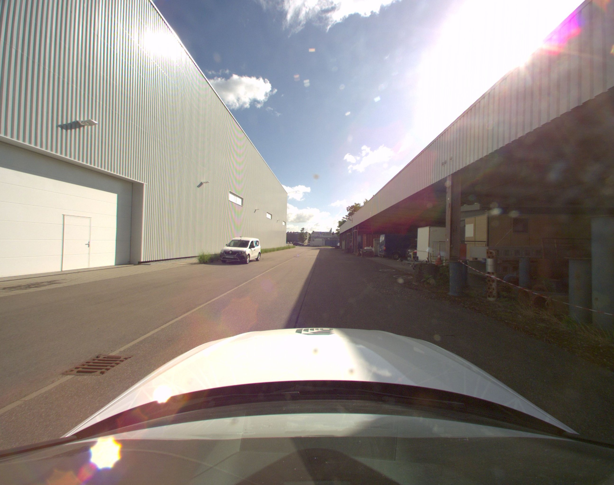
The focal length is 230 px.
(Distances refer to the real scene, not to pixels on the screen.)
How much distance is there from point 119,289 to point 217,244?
1493 cm

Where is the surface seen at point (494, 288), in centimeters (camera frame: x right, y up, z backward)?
(468, -120, -589)

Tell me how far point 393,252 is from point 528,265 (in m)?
14.9

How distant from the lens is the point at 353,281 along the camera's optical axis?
882 cm

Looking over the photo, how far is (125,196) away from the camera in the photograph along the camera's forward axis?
1215 centimetres

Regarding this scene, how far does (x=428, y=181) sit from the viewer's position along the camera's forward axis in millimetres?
9686

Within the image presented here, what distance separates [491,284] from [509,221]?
4.68m

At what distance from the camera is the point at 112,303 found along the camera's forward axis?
18.0 ft

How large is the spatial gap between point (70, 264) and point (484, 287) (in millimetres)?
15211

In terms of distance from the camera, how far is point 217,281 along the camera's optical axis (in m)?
8.93

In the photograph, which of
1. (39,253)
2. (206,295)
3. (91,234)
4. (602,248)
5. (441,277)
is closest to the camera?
(602,248)

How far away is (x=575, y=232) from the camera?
8.79 metres

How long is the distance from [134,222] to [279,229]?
39134mm

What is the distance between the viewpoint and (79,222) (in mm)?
9940

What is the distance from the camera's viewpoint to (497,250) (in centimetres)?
680

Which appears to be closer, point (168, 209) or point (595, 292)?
point (595, 292)

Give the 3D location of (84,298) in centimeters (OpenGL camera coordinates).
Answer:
(-572, -144, -579)

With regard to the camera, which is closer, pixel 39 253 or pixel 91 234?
pixel 39 253

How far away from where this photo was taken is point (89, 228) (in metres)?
10.3

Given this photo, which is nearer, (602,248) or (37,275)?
(602,248)

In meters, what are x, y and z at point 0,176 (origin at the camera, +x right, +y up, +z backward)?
(-10.08, 2.08, -7.44)

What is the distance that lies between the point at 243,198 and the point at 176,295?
23.0m

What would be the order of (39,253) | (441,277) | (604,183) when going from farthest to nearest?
(604,183) > (39,253) > (441,277)
